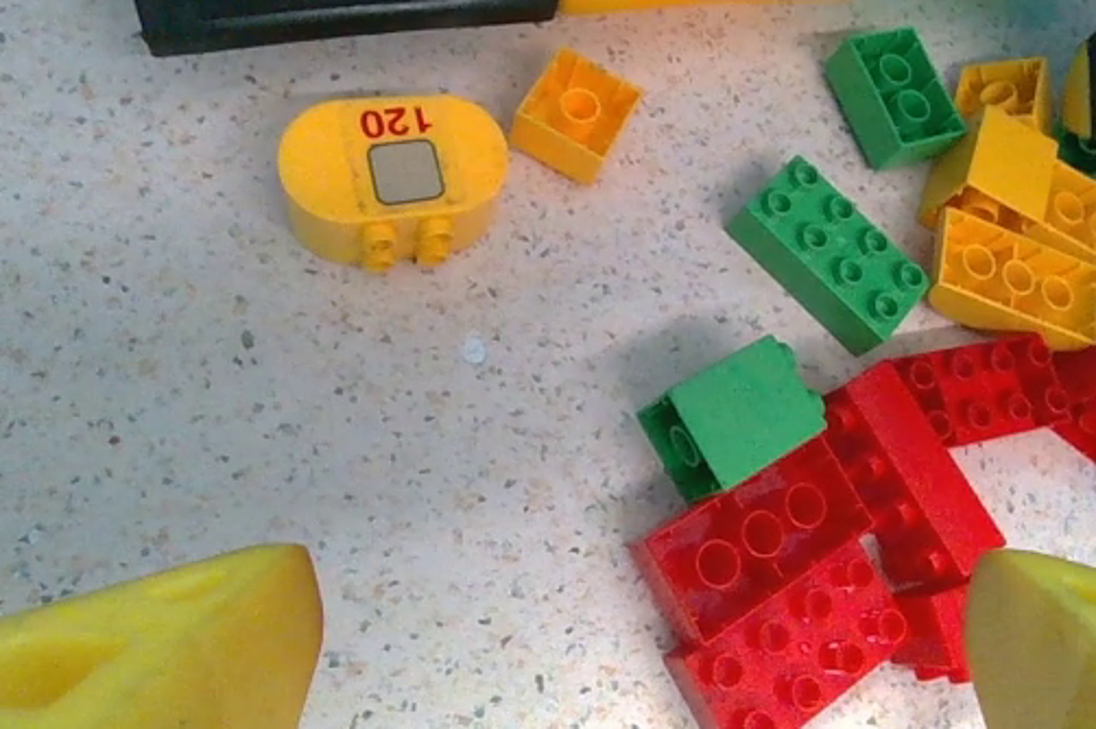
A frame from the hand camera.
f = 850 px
Q: In a swap of the small yellow brick seen at x=579, y=116 and the green brick seen at x=749, y=417, is the green brick seen at x=749, y=417's trip across the image toward the left or right?
A: left
Q: To push the red bricks out of the shot without it ever being centred, should the camera turn right or left?
A: left
Q: If the robot pushed the small yellow brick seen at x=579, y=116 sideways toward the green brick seen at x=749, y=417, would it push to the right or left, as seen by the camera?
A: right
Q: Imagine wiping the image blank with a sideways stroke beginning at the right border. Does the red bricks vanish ahead of the centre point?
A: yes
